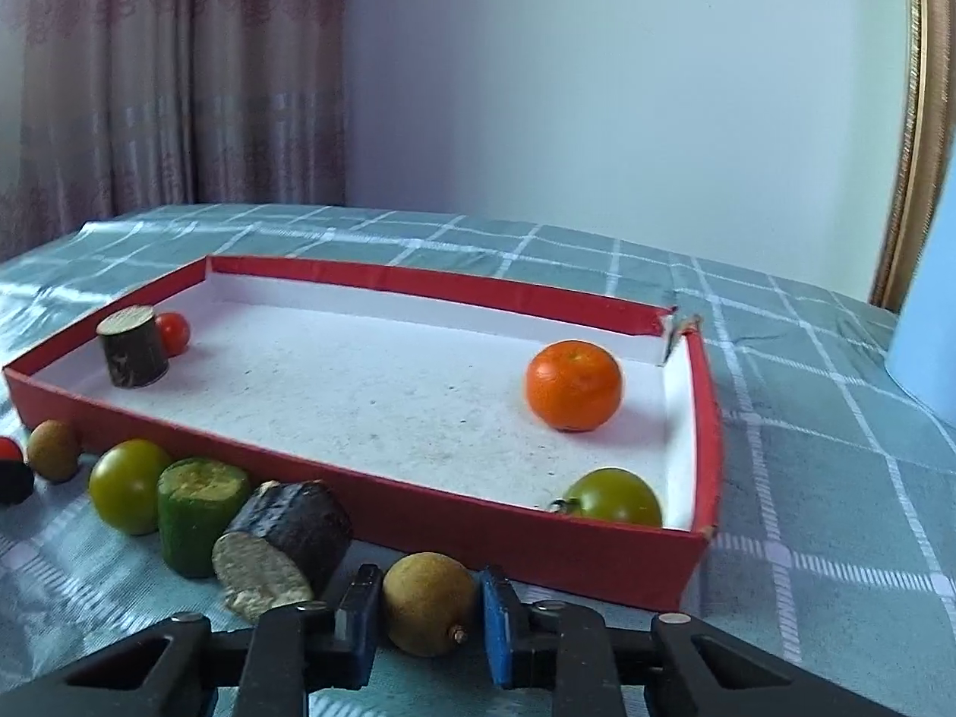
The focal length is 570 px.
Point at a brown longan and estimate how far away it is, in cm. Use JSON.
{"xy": [429, 604], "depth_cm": 12.7}
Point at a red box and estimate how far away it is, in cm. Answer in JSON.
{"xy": [512, 538], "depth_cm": 16.7}
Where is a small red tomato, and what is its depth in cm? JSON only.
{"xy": [175, 333], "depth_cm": 30.0}
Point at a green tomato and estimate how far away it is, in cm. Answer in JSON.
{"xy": [615, 497], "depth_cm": 17.1}
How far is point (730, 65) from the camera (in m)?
0.76
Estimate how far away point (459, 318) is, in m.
0.34
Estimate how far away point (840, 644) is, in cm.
15.1
